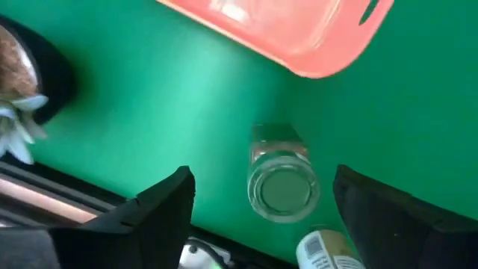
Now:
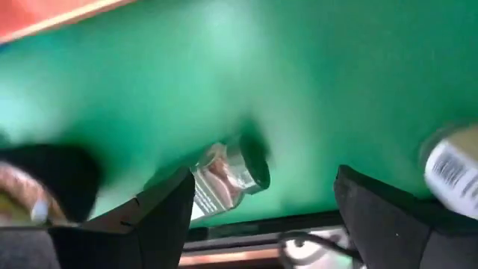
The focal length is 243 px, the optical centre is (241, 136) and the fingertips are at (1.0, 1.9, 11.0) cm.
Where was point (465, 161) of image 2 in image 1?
[323, 247]
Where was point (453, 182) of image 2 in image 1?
[312, 255]
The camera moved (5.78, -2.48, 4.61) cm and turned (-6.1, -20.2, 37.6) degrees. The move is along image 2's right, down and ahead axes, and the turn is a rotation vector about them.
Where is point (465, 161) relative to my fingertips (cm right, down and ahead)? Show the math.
Same point in image 1: (323, 247)
Lens distortion: small
Without the rotation = (323, 247) rotated by (6.1, 20.2, -37.6) degrees = (486, 124)
Disparity in y = 124 - 161 = -37 px
Pixels from centre = 124 - 136 = -12 px
Depth = (focal length * move down - pixels from centre * move ahead) / disparity = (243 * (-2.48) - (-12) * 4.61) / (-37) = (-602.64 - (-55.32)) / (-37) = -547.32 / (-37) = 14.8 cm
Right of the camera: about 13.9 cm
Down from the camera: about 1.6 cm
Offset = (right, down, depth) - fingertips = (13.9, 1.6, 14.8) - (1.0, 1.9, 11.0) = (12.9, -0.3, 3.8) cm
If I closed now, would that point be between the fingertips? no
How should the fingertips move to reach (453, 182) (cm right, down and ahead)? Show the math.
Same point in image 1: (312, 255)
Lens distortion: small
Without the rotation = (312, 255) rotated by (6.1, 20.2, -37.6) degrees = (477, 139)
Disparity in y = 139 - 182 = -43 px
Pixels from centre = 139 - 136 = 3 px
Depth = (focal length * move down - pixels from centre * move ahead) / disparity = (243 * (-2.48) - 3 * 4.61) / (-43) = (-602.64 - 13.83) / (-43) = -616.47 / (-43) = 14.3 cm
Right of the camera: about 12.7 cm
Down from the camera: about 2.8 cm
Offset = (right, down, depth) - fingertips = (12.7, 2.8, 14.3) - (1.0, 1.9, 11.0) = (11.7, 0.9, 3.3) cm
If I closed now, would that point be between the fingertips? no
